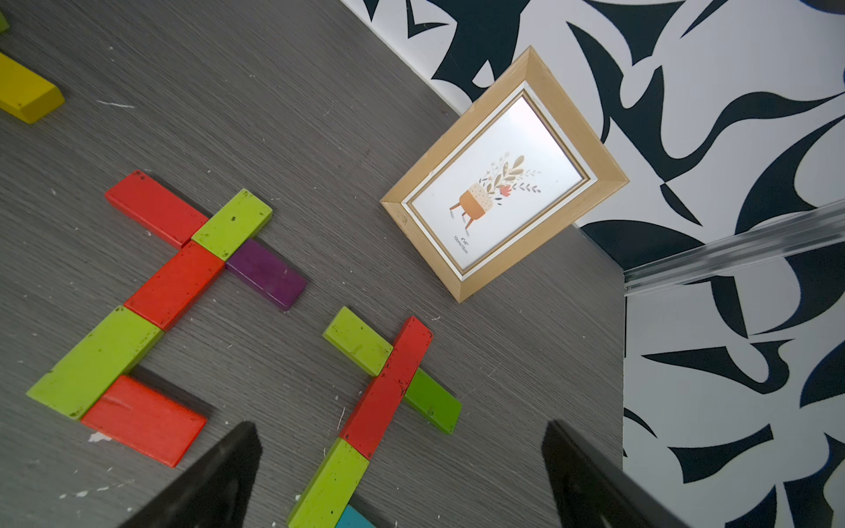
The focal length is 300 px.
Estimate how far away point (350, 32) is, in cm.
42.4
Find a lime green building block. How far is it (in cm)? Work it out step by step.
Pixel: (321, 504)
Opposite edges: (310, 480), (347, 502)
Apparent size = sqrt((347 - 310)^2 + (502 - 480)^2) = 43 px
Actual size ≈ 3.2 cm
Distance = focal length * actual size / apparent size = 300 * 3.2 / 43 = 22.3 cm
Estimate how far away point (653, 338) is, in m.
0.504
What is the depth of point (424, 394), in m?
0.277
